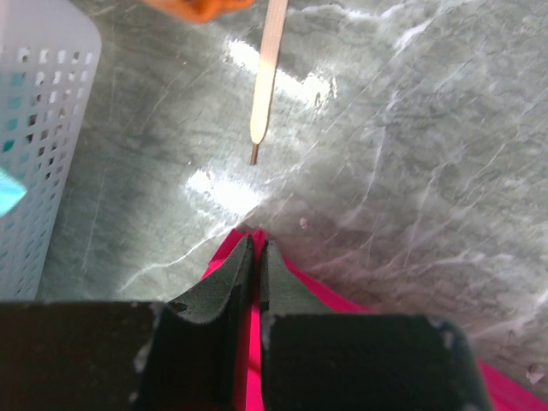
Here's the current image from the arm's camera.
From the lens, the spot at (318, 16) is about 18.0cm away.
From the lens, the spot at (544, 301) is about 19.8cm away.
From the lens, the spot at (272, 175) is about 21.1cm away.
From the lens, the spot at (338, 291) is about 22.4cm away.
